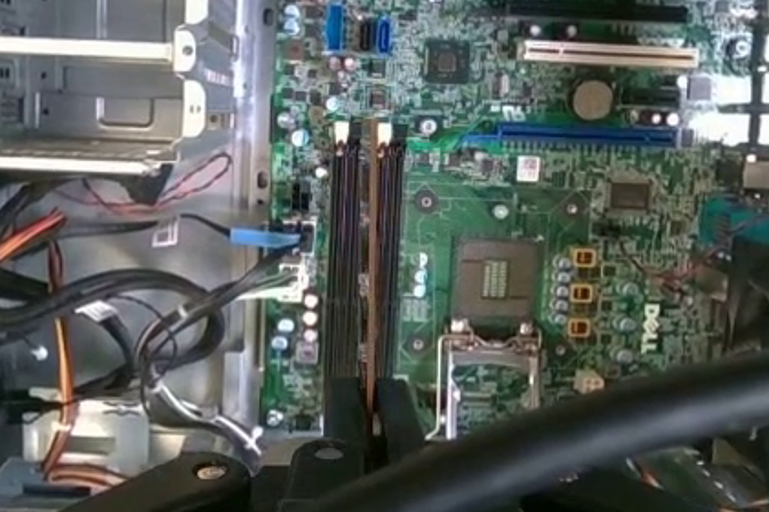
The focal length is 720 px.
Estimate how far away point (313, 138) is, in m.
0.368
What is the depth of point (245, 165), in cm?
38.1
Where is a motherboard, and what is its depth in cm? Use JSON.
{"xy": [494, 167], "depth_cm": 37.0}
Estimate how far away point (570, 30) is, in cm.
35.1
